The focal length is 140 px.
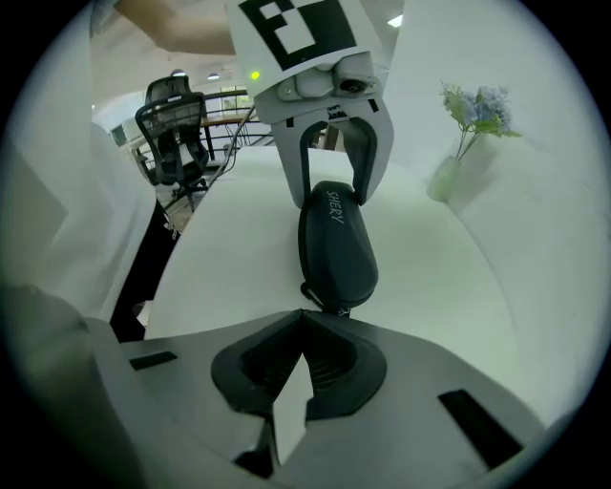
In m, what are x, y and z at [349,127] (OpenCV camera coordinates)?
(0.043, -0.109, 0.114)

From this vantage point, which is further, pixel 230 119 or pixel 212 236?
pixel 230 119

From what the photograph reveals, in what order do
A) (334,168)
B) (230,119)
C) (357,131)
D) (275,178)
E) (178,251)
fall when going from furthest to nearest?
(230,119) > (334,168) > (275,178) > (178,251) > (357,131)

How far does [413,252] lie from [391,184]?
0.722ft

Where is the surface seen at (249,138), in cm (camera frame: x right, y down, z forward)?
(-92.5, -171.8, 203.7)

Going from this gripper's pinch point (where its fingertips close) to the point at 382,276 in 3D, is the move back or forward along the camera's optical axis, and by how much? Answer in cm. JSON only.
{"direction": "forward", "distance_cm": 5.3}

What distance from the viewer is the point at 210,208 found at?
0.197 meters

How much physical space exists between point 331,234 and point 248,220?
0.416 ft

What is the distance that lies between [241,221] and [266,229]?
0.041 m

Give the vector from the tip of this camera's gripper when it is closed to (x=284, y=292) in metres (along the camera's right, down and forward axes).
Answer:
(-0.013, -0.003, 0.030)

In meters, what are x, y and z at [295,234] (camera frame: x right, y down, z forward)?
(-0.012, -0.009, 0.184)

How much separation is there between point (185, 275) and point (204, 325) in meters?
0.061

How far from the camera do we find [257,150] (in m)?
0.360

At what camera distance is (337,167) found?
34.1cm

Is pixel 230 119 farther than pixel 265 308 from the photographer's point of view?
Yes

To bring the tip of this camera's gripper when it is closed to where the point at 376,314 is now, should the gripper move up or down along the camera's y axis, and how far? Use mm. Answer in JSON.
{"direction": "down", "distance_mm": 22}

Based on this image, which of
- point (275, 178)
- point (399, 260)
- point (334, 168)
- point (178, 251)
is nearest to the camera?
point (178, 251)

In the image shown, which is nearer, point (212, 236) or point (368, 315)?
point (368, 315)

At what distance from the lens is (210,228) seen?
174 millimetres

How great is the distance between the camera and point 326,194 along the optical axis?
0.145 m

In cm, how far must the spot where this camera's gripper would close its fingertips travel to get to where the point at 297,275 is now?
4.6

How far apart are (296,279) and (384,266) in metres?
0.112

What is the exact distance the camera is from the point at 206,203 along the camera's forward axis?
0.666ft

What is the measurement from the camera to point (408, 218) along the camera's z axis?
243 mm

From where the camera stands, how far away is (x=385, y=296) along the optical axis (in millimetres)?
143

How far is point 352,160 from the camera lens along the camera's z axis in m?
0.155

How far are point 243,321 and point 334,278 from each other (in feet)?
0.292
